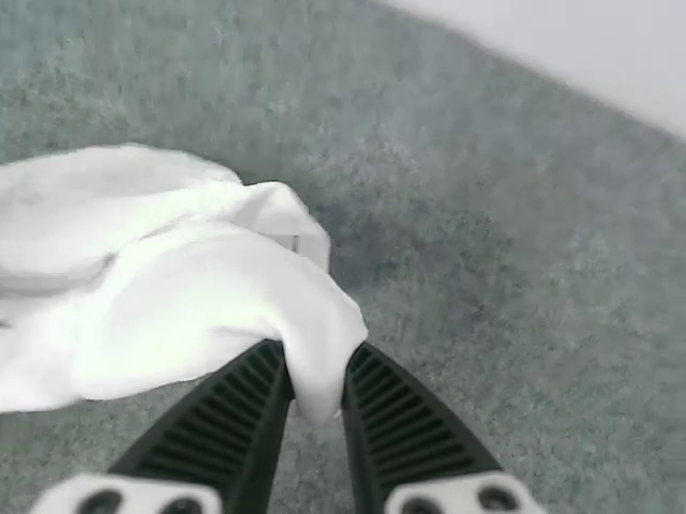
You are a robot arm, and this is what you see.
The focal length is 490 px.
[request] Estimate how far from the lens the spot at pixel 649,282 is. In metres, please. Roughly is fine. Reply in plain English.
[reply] The camera sees the spot at pixel 649,282 at a depth of 0.39m.
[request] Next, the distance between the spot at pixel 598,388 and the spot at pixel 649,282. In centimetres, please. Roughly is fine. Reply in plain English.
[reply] As the crow flies, the spot at pixel 598,388 to the spot at pixel 649,282 is 10cm.
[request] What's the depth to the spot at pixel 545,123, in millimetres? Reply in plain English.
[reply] In camera coordinates, the spot at pixel 545,123 has a depth of 396mm.
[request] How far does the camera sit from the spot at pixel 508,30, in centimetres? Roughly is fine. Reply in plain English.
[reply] The camera sees the spot at pixel 508,30 at a depth of 38cm.
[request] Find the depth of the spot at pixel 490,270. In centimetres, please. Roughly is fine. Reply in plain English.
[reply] The depth of the spot at pixel 490,270 is 36cm.
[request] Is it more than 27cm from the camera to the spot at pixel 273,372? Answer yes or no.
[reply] no
